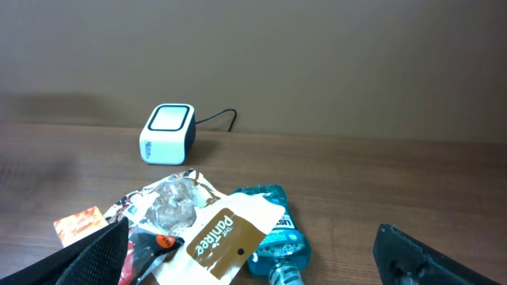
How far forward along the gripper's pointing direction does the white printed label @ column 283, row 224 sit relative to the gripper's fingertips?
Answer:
About 16.4 cm.
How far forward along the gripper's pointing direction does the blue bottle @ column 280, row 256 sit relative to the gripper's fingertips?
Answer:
About 12.3 cm.
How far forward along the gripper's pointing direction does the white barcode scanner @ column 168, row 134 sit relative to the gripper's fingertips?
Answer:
About 37.3 cm.
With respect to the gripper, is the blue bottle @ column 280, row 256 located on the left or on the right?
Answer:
Right.
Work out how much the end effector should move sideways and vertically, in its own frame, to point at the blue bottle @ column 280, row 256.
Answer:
Right by 3.0 cm / down by 15.1 cm.
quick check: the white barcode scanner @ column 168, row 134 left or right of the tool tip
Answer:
Left.
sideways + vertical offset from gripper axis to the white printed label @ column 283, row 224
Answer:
Right by 3.8 cm / down by 14.4 cm.
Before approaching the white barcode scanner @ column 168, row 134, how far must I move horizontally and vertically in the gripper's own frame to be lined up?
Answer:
Left by 15.9 cm / down by 11.7 cm.
